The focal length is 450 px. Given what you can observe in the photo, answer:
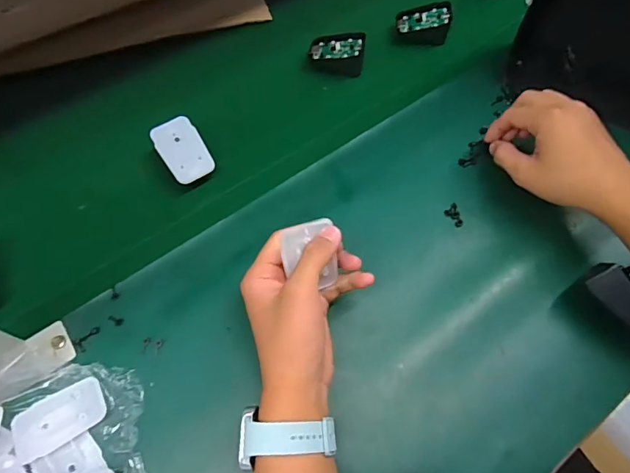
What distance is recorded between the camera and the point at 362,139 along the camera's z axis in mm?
510

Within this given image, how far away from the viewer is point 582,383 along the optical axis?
0.386m

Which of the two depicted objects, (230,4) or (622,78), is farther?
(230,4)

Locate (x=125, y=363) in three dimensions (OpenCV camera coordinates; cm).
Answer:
(-16.2, 10.8, 38.8)

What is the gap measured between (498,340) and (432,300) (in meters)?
0.066

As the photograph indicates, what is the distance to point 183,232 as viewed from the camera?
457 millimetres

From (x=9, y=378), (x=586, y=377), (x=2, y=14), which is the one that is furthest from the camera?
(x=2, y=14)

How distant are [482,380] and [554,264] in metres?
0.141

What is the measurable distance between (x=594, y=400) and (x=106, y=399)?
402 millimetres

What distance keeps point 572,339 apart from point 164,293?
369 mm

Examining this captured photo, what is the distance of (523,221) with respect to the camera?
1.523ft

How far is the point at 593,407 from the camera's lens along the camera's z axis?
376 millimetres

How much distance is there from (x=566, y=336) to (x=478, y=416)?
0.108m

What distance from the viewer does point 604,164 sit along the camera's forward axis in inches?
15.21

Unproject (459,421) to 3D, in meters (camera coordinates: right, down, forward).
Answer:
(0.119, 0.152, 0.379)

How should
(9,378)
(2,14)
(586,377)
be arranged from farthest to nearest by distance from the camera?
1. (2,14)
2. (586,377)
3. (9,378)

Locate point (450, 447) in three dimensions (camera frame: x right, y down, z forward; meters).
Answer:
(0.109, 0.170, 0.370)

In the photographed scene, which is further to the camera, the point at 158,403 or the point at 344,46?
the point at 344,46

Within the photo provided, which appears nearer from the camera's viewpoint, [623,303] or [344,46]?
[623,303]

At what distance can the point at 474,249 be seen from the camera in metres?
0.447

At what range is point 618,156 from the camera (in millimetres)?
394

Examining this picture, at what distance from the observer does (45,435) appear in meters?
0.358

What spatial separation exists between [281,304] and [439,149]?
27.9 cm
